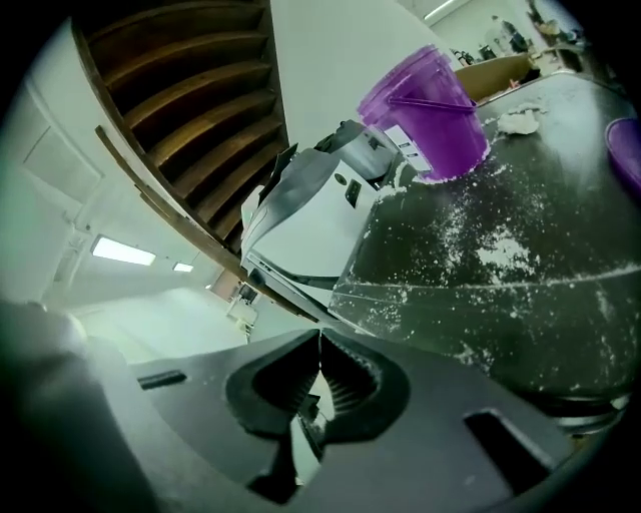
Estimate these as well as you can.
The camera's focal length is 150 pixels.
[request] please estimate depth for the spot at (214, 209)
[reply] Along the camera's viewing axis, the spot at (214, 209) is 42 in out.
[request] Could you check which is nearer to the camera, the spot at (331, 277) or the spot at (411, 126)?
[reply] Of the two, the spot at (331, 277) and the spot at (411, 126), the one nearest the camera is the spot at (411, 126).
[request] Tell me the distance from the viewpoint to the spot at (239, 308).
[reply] The depth of the spot at (239, 308) is 147 in.
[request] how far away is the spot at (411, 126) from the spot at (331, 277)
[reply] The 3D distance between the spot at (331, 277) and the spot at (411, 126) comes to 17 in.
